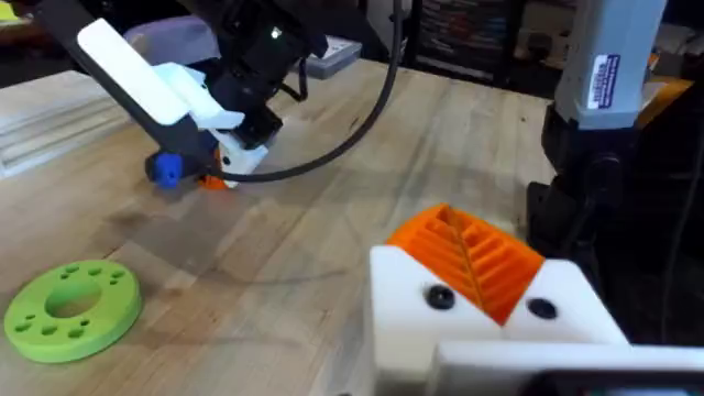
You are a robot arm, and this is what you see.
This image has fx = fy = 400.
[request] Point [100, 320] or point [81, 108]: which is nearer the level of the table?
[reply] point [100, 320]
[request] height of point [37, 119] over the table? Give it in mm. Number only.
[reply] 45
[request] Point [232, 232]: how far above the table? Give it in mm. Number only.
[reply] 0
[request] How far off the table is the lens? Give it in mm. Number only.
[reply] 283
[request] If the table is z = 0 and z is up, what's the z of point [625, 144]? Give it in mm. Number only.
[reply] 138
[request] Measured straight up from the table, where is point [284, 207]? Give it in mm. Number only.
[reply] 0
